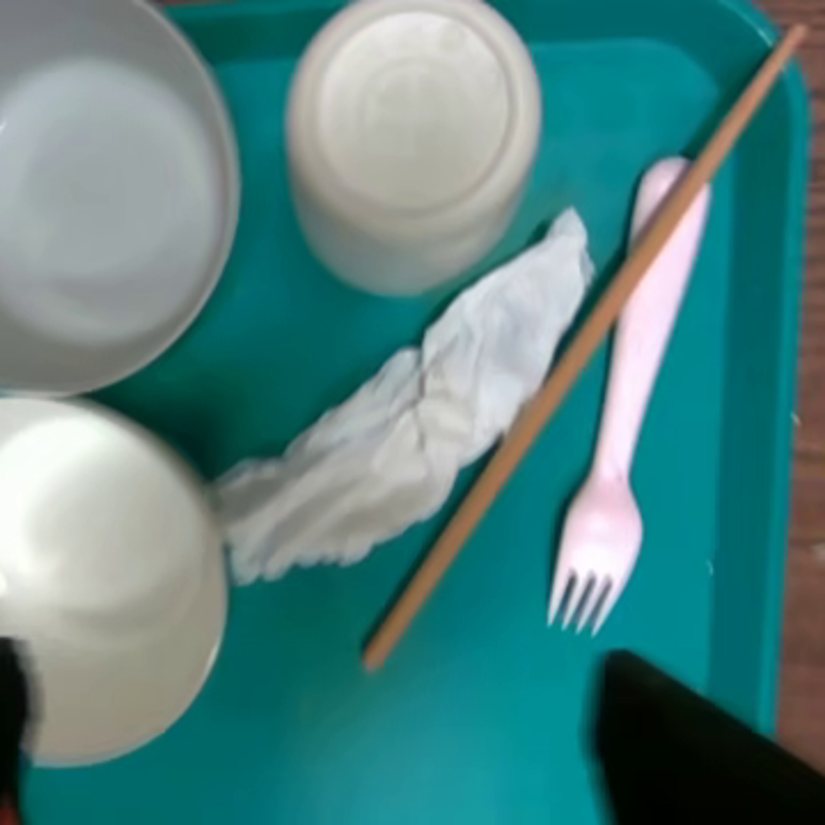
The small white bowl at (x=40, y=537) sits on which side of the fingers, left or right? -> left
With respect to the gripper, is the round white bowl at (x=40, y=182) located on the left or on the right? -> left
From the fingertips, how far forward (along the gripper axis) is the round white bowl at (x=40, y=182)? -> 19.2 centimetres
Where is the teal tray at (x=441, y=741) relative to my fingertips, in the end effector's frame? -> right by 4.7 centimetres; down by 15.5 centimetres; forward by 12.1 centimetres
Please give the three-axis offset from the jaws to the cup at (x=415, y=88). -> right by 2.2 centimetres; up by 6.5 centimetres; forward by 10.5 centimetres
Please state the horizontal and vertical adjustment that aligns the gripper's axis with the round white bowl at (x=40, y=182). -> left by 9.4 centimetres; up by 3.2 centimetres
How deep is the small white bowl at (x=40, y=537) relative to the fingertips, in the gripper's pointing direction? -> 15.3 centimetres
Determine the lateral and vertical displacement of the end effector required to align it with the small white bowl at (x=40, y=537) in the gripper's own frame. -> left by 10.0 centimetres; down by 8.7 centimetres
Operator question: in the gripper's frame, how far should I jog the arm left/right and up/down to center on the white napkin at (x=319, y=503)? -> right by 0.2 centimetres; down by 6.2 centimetres
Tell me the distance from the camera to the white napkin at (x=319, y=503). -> 24.6 centimetres
